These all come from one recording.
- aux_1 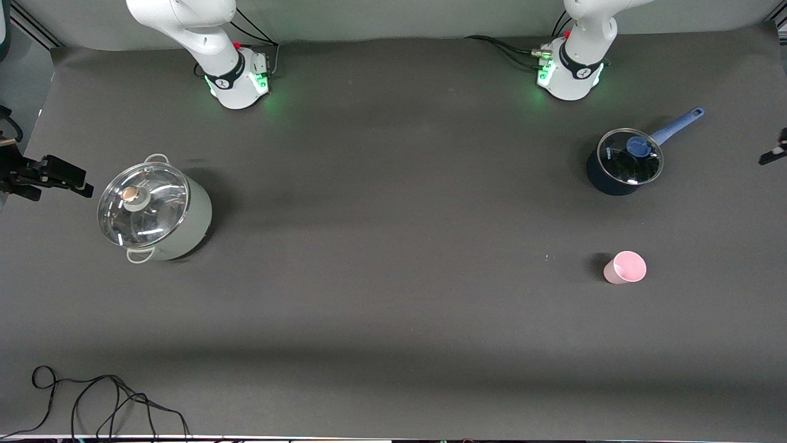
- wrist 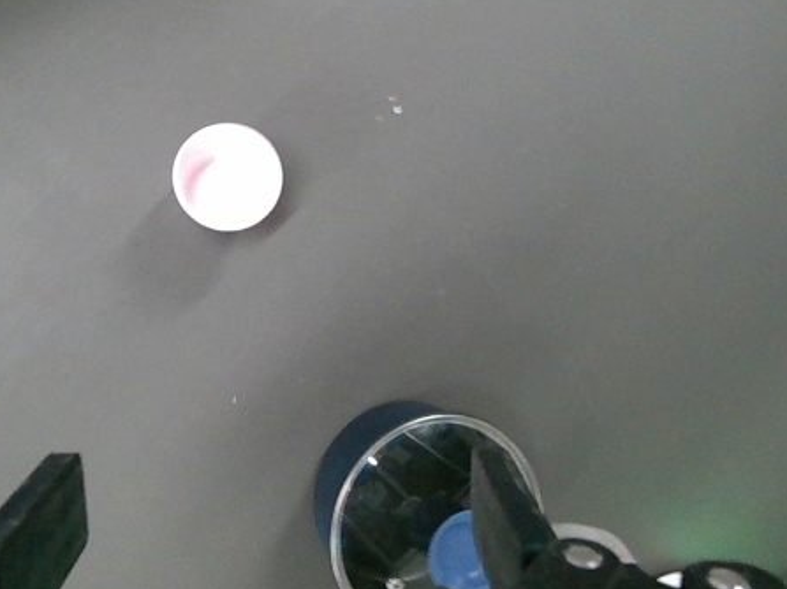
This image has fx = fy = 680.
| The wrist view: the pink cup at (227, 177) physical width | 78 mm |
